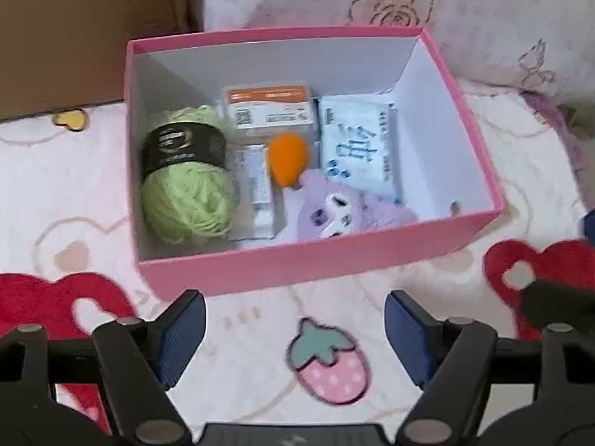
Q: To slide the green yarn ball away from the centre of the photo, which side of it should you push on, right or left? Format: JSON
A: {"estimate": "right"}
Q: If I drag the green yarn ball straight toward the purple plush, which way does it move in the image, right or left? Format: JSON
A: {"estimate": "right"}
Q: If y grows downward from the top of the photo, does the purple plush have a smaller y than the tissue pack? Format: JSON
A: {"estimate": "no"}
